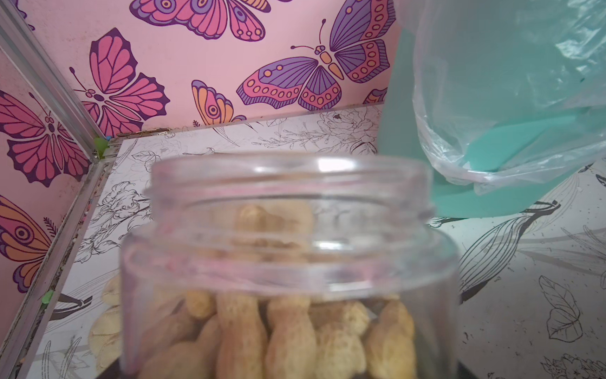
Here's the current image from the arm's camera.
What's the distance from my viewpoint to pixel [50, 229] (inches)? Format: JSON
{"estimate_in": 13.4}
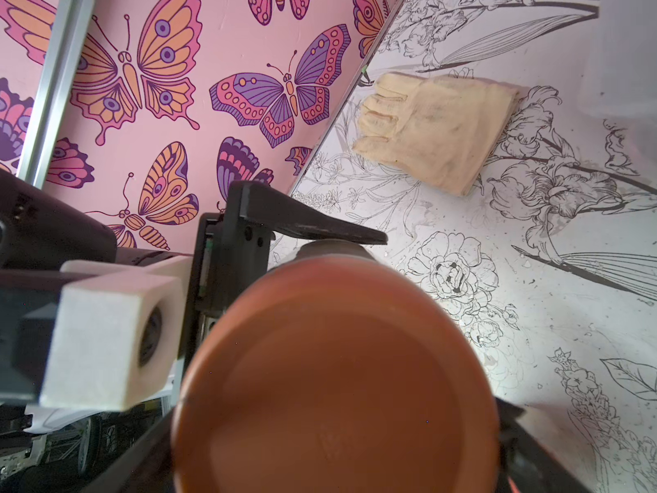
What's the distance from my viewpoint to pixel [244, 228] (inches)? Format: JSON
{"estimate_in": 5.9}
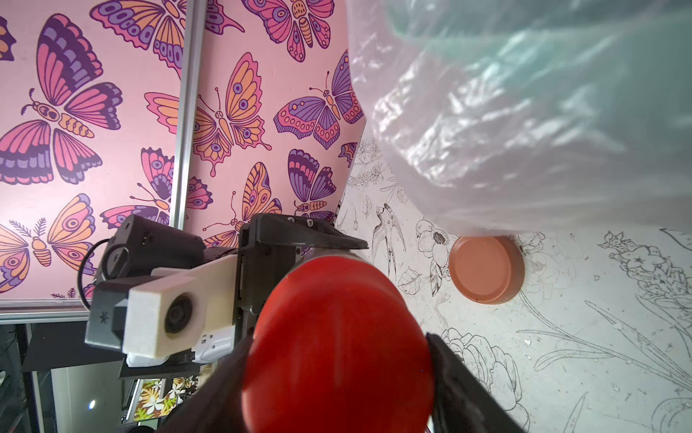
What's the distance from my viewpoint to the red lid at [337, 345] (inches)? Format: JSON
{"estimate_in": 2.8}
